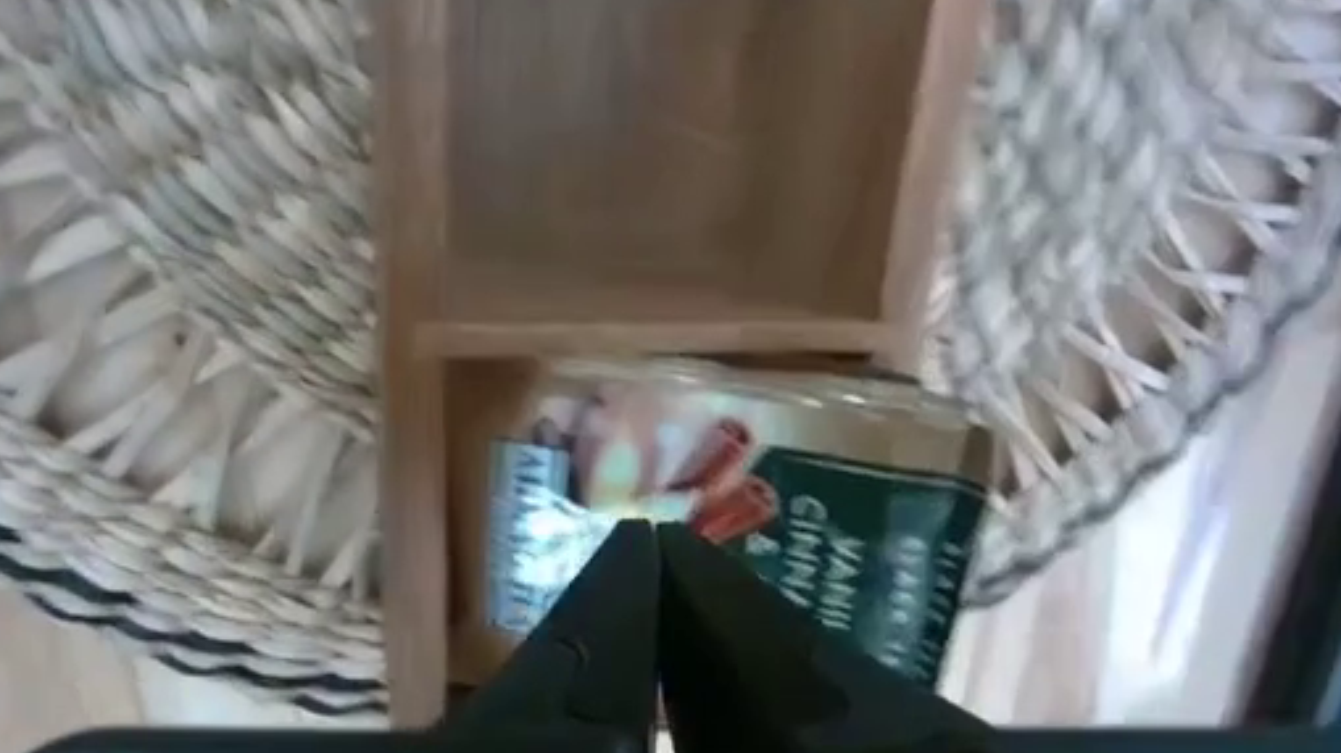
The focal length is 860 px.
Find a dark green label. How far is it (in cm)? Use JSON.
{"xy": [860, 551], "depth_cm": 11.9}
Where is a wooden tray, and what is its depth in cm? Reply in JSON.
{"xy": [670, 93], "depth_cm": 14.8}
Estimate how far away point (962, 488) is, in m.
0.116
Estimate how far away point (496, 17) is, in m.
0.137
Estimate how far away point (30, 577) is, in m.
0.158
